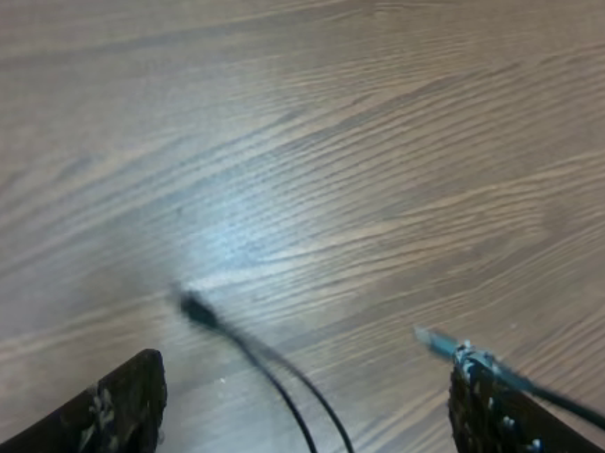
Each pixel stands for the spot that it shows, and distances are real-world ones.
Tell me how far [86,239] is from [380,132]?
0.903 feet

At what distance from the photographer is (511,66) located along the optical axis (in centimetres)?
48.8

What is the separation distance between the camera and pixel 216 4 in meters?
0.41

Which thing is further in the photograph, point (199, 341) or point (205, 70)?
point (205, 70)

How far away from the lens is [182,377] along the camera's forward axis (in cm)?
36.2

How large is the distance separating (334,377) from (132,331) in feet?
0.56

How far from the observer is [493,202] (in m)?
0.46

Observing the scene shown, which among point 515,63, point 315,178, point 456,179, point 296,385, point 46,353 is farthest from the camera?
point 515,63

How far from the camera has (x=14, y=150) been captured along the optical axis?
1.149 ft

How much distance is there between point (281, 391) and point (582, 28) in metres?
0.54

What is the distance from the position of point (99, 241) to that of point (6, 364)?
10.7cm

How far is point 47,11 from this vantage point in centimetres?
36.9

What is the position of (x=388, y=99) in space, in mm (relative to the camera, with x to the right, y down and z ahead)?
(85, -126, 442)

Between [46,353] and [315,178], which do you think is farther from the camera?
[315,178]

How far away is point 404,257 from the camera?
42.5 cm

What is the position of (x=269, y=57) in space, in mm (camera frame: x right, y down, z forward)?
(-31, -156, 415)

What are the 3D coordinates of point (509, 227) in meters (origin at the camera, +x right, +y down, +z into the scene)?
(0.215, 0.001, 0.460)

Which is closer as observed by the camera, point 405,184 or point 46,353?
point 46,353

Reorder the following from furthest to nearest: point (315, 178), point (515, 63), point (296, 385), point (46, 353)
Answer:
point (515, 63), point (315, 178), point (296, 385), point (46, 353)

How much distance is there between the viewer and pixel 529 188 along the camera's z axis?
0.47 metres

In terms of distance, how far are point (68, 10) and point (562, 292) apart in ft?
1.77

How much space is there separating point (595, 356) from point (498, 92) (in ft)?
0.99

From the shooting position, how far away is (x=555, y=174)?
485 mm
